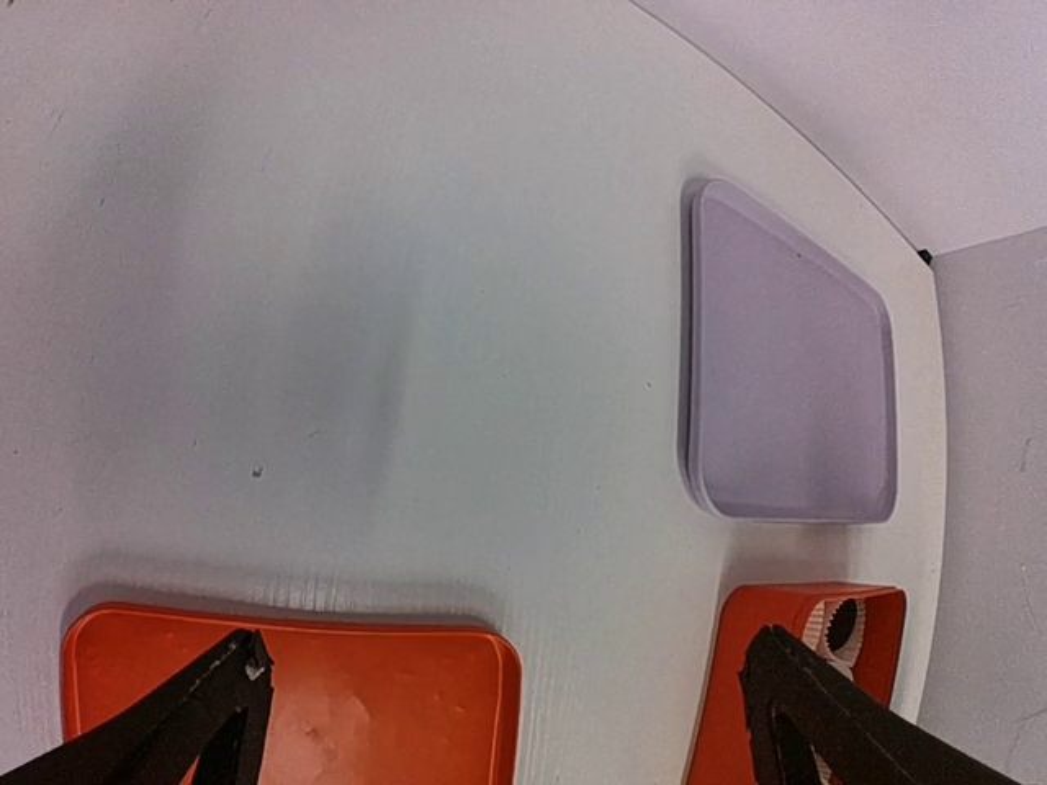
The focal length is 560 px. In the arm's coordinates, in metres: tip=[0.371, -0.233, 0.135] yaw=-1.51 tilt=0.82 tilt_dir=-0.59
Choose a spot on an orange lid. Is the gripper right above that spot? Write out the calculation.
Orange lid: pixel (377, 704)
Going straight down, the gripper lands at: (325, 568)
Gap right in the picture ≈ 0.019 m
Gap up in the picture ≈ -0.059 m
Picture right, in the arm's axes = (cos(yaw), sin(yaw)) = (cos(-1.51), sin(-1.51)) = (0.061, -0.998)
Picture up, in the arm's axes = (-sin(yaw), cos(yaw)) = (0.998, 0.061)
Move = gap right · picture right + gap up · picture up = 0.019 · (0.061, -0.998) + (-0.059) · (0.998, 0.061) = (-0.058, -0.023) m
Target = tip + move = (0.371, -0.233) + (-0.058, -0.023) = (0.313, -0.256) m
Length of the move = √((-0.058)² + (-0.023)²) = 0.062 m
Lined up (within 0.02 m)? 0.062 ≥ 0.02, so no
